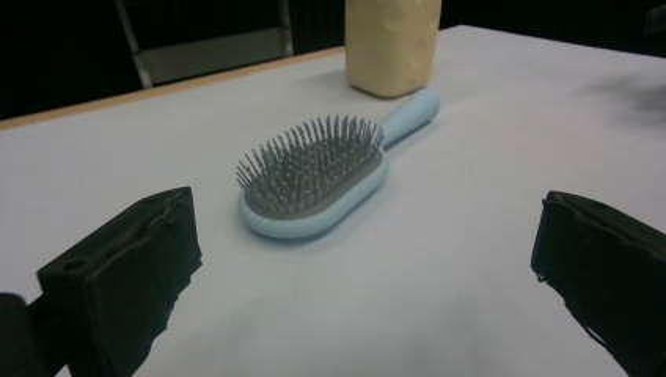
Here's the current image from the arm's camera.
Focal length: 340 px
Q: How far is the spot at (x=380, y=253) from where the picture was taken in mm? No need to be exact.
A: Approx. 202 mm
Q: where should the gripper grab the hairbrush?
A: Close the jaws around the smooth handle so the bristles don't get bent.
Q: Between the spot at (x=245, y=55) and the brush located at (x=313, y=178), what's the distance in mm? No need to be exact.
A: Approx. 1815 mm
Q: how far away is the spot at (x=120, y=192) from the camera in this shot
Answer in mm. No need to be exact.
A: Approx. 255 mm
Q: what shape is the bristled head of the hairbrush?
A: It's a rounded oval.
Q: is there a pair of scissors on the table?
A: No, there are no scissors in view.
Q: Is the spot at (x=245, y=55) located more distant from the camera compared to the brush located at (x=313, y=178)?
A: Yes
